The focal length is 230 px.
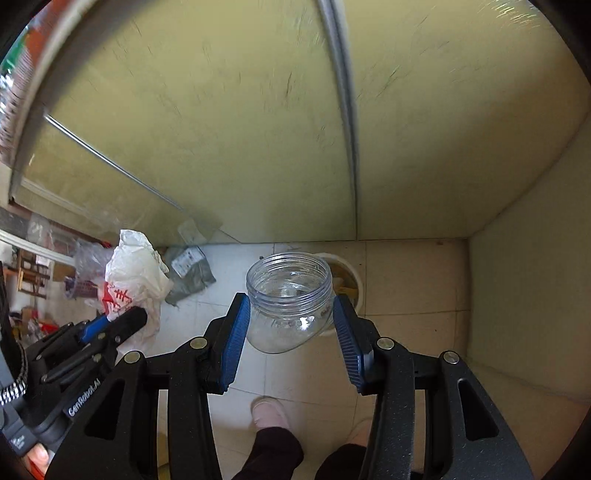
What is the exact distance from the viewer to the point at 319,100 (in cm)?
16.9

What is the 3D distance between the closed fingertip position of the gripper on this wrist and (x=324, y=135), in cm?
17.5

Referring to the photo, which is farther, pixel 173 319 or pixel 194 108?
pixel 173 319

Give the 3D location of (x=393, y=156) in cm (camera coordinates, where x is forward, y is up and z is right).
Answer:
(23.1, 10.2, 12.2)

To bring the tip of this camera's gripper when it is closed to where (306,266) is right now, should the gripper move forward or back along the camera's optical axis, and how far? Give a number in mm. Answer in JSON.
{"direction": "forward", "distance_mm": 27}

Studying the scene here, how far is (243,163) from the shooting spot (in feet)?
0.899

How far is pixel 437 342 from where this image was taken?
493mm

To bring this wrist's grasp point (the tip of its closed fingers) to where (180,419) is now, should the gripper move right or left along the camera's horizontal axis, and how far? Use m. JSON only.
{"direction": "left", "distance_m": 0.029}

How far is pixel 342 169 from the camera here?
273 mm

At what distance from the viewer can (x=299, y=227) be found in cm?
50.7

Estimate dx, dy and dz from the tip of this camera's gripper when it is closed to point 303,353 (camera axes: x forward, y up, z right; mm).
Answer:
(472, -279, 42)

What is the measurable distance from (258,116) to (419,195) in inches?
10.48

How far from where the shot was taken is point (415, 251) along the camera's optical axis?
560 mm

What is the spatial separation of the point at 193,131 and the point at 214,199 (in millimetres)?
184

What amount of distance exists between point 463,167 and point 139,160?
0.438 m

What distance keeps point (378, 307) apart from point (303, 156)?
1.536ft

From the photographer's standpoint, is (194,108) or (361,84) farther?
(194,108)

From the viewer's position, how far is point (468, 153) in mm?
189

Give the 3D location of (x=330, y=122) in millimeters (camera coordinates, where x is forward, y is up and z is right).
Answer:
(195, 117, 40)

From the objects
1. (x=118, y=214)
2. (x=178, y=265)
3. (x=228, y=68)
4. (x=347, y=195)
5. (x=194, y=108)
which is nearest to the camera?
(x=228, y=68)

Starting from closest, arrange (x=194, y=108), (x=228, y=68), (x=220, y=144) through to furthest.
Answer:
(x=228, y=68) < (x=194, y=108) < (x=220, y=144)

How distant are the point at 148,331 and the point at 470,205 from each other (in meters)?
0.487

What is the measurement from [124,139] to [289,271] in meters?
0.255

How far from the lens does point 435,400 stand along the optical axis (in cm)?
5.0

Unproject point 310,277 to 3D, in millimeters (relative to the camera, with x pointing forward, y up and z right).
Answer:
(151, -22, 15)

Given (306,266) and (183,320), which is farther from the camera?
(183,320)

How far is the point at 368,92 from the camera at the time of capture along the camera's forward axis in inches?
5.97
